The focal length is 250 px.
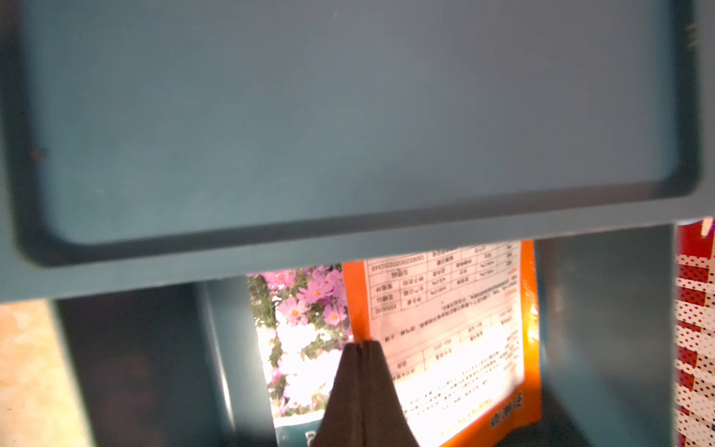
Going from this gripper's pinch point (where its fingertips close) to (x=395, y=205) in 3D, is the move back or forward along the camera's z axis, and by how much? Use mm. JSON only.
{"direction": "back", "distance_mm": 27}

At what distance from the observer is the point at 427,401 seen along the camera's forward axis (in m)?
0.117

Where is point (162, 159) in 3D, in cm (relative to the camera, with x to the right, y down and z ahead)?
(-4.8, -1.4, 6.1)

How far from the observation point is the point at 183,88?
6.2cm

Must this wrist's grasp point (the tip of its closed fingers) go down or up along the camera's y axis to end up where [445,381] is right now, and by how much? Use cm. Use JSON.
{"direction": "down", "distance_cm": 2.2}

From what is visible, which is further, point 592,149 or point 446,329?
point 446,329

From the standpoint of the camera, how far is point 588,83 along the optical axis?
0.072 meters

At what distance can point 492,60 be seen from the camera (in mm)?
71

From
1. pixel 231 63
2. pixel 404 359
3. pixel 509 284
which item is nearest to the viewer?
pixel 231 63

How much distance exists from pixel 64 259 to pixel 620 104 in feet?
0.488

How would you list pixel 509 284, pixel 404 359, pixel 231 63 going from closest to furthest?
1. pixel 231 63
2. pixel 404 359
3. pixel 509 284

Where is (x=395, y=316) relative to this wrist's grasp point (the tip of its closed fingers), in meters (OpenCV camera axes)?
(0.015, -0.013, 0.011)

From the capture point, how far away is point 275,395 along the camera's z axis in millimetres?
137

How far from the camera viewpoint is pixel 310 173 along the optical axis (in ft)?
0.216

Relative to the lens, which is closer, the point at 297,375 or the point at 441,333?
the point at 441,333

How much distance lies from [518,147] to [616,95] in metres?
0.031

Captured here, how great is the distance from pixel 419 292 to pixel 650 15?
0.109m

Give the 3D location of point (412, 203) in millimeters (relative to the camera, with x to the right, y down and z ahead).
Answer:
(15, -4, 69)

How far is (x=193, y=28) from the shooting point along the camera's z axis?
0.062m

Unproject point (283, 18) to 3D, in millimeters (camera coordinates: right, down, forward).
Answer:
(-19, -49, 65)

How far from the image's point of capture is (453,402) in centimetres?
12.3

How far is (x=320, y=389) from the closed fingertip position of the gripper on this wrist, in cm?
6.4

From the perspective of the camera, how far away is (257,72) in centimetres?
6.5

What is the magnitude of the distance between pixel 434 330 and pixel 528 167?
7.8 cm

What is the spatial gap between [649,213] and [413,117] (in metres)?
0.069

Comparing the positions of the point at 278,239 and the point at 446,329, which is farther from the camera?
the point at 446,329

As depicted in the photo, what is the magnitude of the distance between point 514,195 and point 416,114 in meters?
0.035
